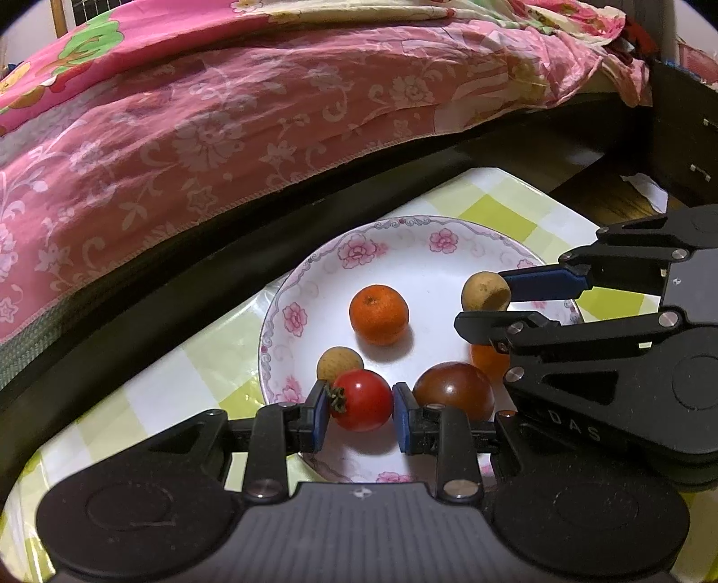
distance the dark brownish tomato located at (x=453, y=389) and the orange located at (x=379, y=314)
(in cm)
~6 centimeters
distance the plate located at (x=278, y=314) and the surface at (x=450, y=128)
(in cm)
~22 centimeters
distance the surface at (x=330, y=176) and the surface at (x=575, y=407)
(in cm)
~22 centimeters
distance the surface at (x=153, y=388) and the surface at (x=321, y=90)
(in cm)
~23 centimeters
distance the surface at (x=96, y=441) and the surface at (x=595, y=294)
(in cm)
~38 centimeters
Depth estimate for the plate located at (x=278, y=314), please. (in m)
The plate located at (x=278, y=314) sits about 0.19 meters away.
